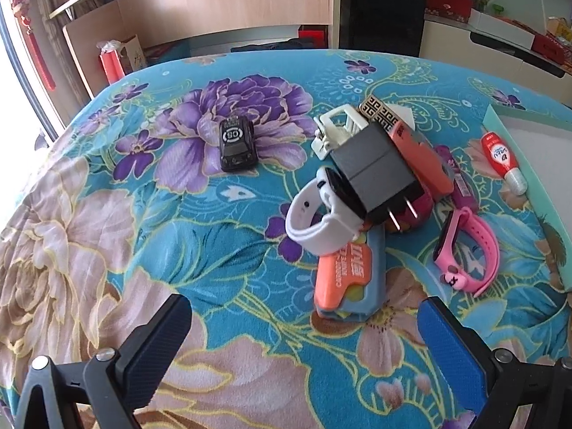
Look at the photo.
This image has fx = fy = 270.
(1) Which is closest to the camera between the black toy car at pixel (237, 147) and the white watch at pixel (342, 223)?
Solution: the white watch
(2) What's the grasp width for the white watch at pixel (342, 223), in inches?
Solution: about 1.6 inches
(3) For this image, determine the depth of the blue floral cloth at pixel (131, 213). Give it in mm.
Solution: about 198 millimetres
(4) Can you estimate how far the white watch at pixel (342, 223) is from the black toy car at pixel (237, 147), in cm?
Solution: about 12.5 centimetres
